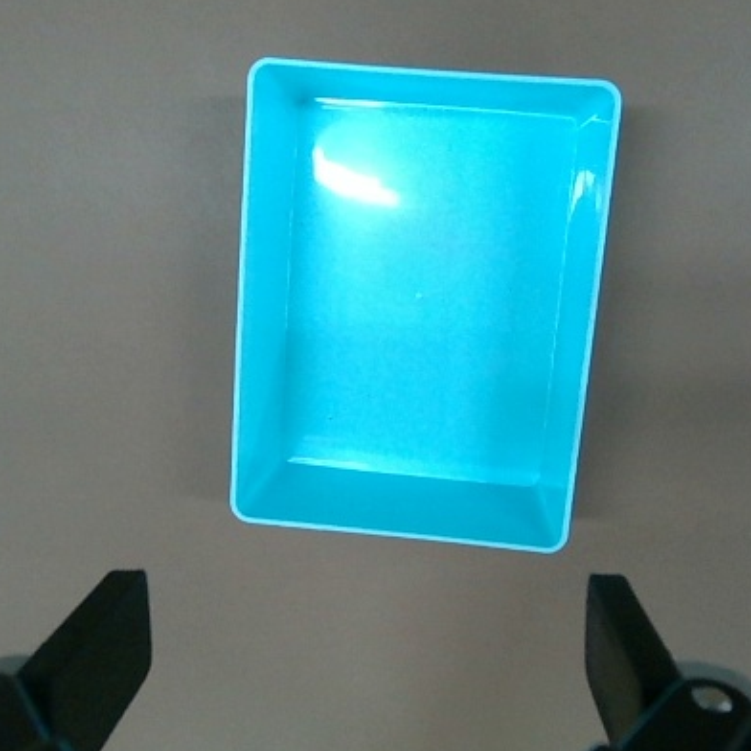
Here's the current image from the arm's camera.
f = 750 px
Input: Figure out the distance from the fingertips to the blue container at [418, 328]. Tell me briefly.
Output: Estimated at 17.6 inches.
